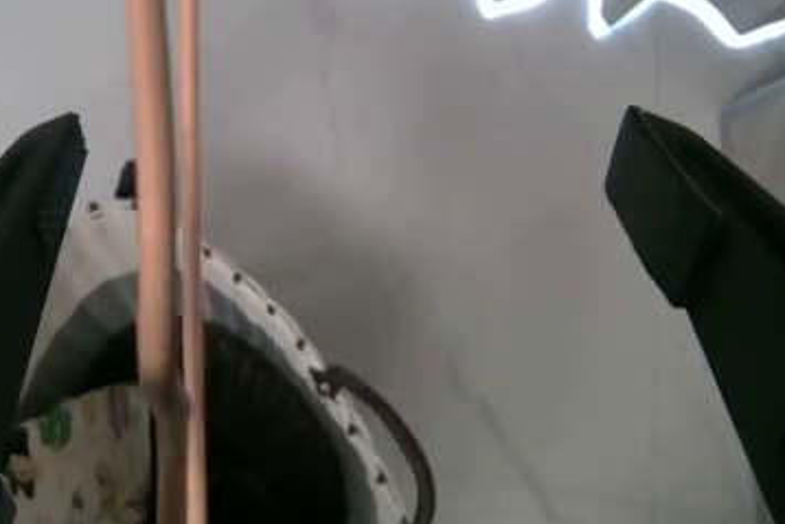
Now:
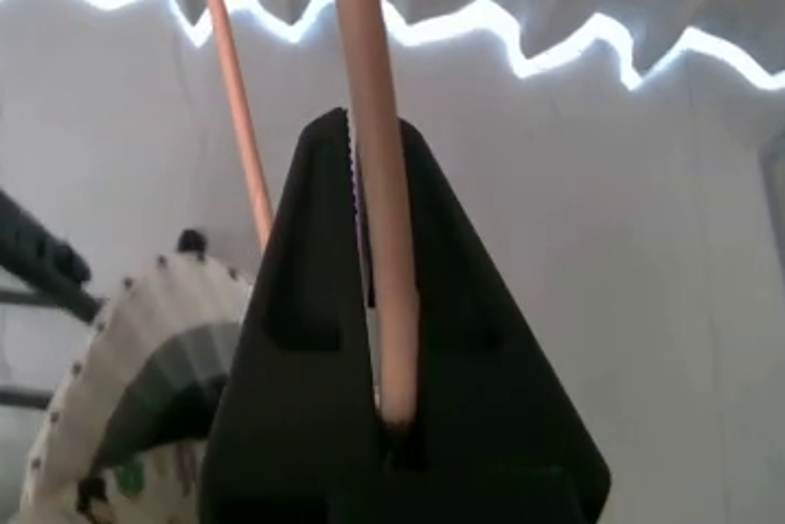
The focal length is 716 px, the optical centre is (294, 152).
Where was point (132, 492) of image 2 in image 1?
[58, 442]
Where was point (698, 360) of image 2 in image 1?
[638, 314]
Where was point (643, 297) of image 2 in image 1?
[591, 250]
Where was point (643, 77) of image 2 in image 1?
[611, 27]
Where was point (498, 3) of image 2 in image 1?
out of view
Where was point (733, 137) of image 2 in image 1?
[694, 93]
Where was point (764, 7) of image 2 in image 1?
out of view
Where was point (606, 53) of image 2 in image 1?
out of view
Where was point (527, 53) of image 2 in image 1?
out of view
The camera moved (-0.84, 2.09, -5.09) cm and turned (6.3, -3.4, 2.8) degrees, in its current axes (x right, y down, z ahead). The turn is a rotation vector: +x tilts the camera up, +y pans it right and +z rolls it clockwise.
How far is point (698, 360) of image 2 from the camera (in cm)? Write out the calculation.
Match in image 1: (638, 314)
Lens distortion: small
With the camera's turn undone = (638, 314) rotated by (-6.3, 3.4, -2.8) degrees = (714, 386)
Disparity in y = 386 - 360 = 26 px
Pixels from centre = 386 - 152 = 234 px
Depth = (focal length * move down - pixels from centre * move ahead) / disparity = (716 * 2.09 - 234 * (-5.09)) / 26 = (1496.44 - (-1191.06)) / 26 = 2687.5 / 26 = 103.4 cm
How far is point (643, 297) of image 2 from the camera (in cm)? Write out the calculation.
Match in image 1: (591, 250)
Lens distortion: small
With the camera's turn undone = (591, 250) rotated by (-6.3, 3.4, -2.8) degrees = (656, 319)
Disparity in y = 319 - 297 = 22 px
Pixels from centre = 319 - 152 = 167 px
Depth = (focal length * move down - pixels from centre * move ahead) / disparity = (716 * 2.09 - 167 * (-5.09)) / 22 = (1496.44 - (-850.03)) / 22 = 2346.47 / 22 = 106.7 cm
